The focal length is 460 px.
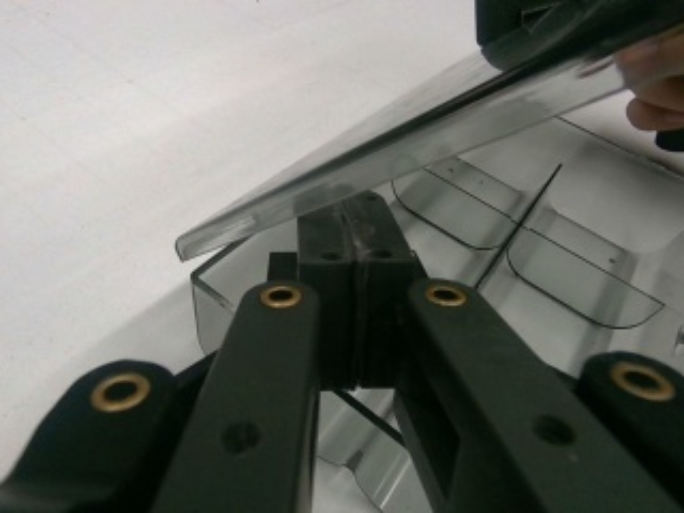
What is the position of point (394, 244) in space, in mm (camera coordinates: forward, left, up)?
(93, -10, 2)

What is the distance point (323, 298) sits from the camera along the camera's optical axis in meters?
0.087

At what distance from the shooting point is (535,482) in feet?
0.154

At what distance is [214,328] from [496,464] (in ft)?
0.282

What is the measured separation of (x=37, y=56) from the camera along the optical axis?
244 millimetres

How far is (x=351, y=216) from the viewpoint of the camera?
107mm

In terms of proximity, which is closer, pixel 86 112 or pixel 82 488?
pixel 82 488

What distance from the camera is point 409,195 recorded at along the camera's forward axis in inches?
9.03

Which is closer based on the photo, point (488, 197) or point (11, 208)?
point (11, 208)

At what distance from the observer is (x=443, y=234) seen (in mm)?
217

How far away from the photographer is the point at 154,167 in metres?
0.207

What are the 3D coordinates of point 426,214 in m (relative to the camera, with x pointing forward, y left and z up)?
(0.224, -0.040, 0.020)

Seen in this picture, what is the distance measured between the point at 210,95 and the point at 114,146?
0.219ft

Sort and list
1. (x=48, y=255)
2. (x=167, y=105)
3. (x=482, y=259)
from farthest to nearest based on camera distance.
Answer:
(x=167, y=105)
(x=482, y=259)
(x=48, y=255)

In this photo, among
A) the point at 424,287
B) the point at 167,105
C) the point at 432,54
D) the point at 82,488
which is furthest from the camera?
the point at 432,54

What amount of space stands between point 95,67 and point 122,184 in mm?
102

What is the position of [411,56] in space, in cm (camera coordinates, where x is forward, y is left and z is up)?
(33.8, -5.0, 14.5)

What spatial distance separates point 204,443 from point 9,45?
295 millimetres

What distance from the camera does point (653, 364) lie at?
0.220ft

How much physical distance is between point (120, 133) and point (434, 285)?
0.194 metres

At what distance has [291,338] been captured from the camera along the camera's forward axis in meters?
0.068

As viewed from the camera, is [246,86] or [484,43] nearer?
[484,43]

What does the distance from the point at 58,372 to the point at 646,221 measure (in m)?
0.268
